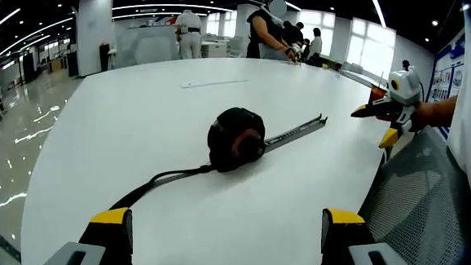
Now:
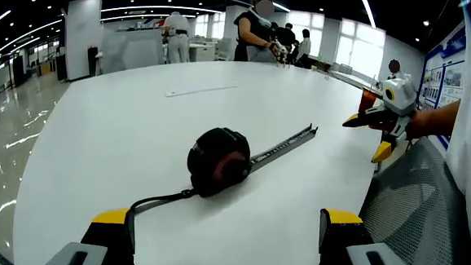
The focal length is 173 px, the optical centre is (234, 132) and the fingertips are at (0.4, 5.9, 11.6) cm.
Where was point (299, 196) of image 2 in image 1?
[309, 176]
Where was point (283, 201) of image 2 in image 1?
[295, 180]
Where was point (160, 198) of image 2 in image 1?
[179, 172]
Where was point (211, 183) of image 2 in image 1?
[228, 159]
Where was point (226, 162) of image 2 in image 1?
[243, 138]
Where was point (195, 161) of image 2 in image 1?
[214, 137]
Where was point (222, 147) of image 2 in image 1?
[239, 124]
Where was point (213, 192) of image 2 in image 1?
[230, 168]
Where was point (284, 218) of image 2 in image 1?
[294, 201]
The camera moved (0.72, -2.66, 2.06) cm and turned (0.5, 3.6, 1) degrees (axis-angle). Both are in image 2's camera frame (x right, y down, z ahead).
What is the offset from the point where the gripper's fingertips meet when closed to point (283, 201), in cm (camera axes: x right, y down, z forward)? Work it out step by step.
In image 1: (295, 180)
Lens distortion: too large to triangulate
Depth: about 23.1 cm
Right of the camera: about 7.3 cm
Down from the camera: about 10.1 cm
From the fingertips = (right, down, depth) - fingertips = (7.3, 10.1, 23.1) - (0.4, 5.9, 11.6) = (6.9, 4.2, 11.5) cm
Is that point where the fingertips would close? no
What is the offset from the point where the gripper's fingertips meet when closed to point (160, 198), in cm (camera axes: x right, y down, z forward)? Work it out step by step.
In image 1: (179, 172)
Lens distortion: too large to triangulate
Depth: about 20.0 cm
Right of the camera: about -9.8 cm
Down from the camera: about 8.7 cm
From the fingertips = (right, down, depth) - fingertips = (-9.8, 8.7, 20.0) - (0.4, 5.9, 11.6) = (-10.2, 2.8, 8.4) cm
Is that point where the fingertips would close? no
